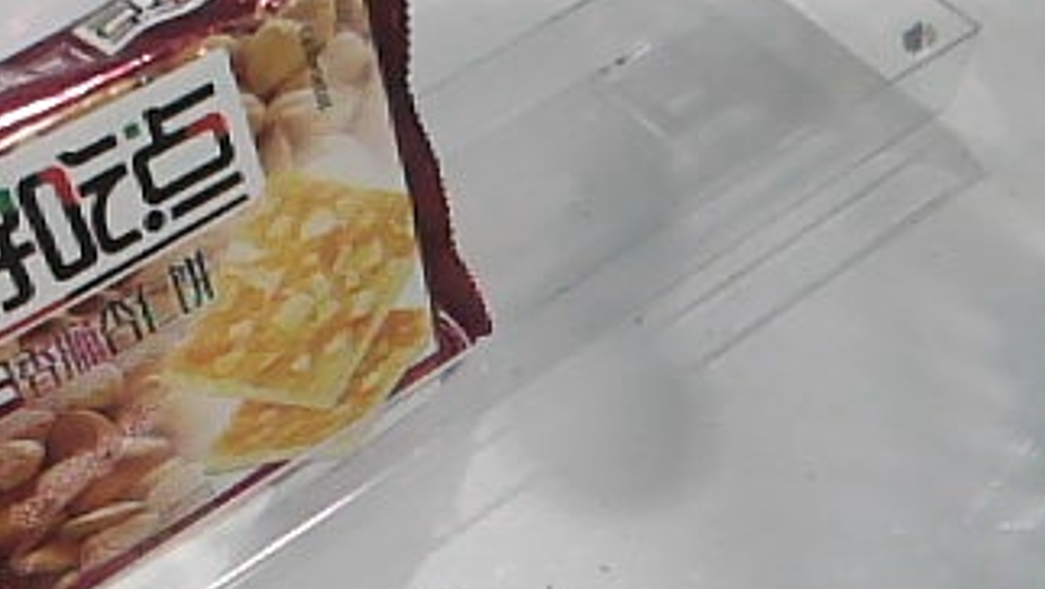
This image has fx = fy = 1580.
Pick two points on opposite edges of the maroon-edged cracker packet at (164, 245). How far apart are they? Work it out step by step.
Real span ≈ 11.2 cm
Edge pixels: (48, 36), (284, 461)
Span in pixels = √((284 − 48)² + (461 − 36)²) = 486 px
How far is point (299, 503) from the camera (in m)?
0.40
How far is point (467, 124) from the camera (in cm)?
47.2
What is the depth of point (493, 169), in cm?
46.3
